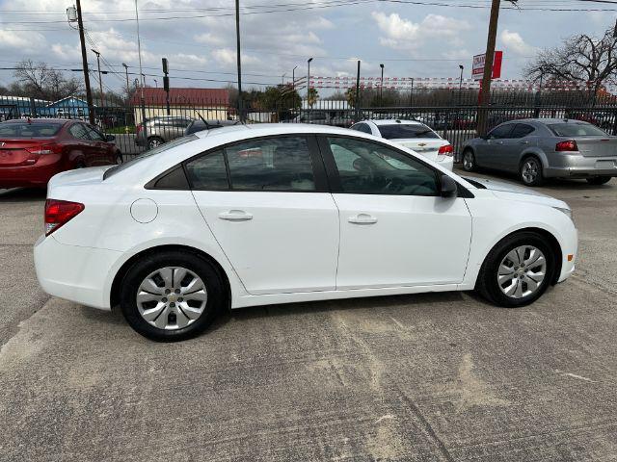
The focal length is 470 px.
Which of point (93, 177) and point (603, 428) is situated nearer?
point (603, 428)

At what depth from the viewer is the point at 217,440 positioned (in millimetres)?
2395

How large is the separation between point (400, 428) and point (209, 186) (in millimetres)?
1981

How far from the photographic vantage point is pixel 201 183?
327 centimetres

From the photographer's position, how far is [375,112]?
51.2 ft

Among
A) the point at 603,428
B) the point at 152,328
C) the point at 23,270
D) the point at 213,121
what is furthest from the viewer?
the point at 213,121

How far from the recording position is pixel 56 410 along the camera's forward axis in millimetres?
2609

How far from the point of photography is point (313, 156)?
3.50 meters

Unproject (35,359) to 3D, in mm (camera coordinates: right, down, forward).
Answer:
(-1851, 872, 3152)

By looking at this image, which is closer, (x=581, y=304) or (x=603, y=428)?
(x=603, y=428)

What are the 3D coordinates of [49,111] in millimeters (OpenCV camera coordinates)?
(-10922, -5064, 19641)

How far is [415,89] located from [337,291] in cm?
2242

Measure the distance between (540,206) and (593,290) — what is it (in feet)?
4.09

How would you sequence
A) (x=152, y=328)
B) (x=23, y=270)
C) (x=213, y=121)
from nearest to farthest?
(x=152, y=328), (x=23, y=270), (x=213, y=121)

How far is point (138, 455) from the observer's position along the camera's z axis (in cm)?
229

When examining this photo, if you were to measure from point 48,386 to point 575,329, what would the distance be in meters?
3.76

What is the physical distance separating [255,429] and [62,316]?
2221 millimetres

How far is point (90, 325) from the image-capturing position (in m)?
3.63

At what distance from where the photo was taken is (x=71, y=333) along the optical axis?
352 cm

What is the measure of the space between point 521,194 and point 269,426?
9.33ft

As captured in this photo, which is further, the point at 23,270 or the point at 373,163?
the point at 23,270

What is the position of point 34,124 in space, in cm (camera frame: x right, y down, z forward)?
(-504, -196, 855)

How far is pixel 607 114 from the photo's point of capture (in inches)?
610
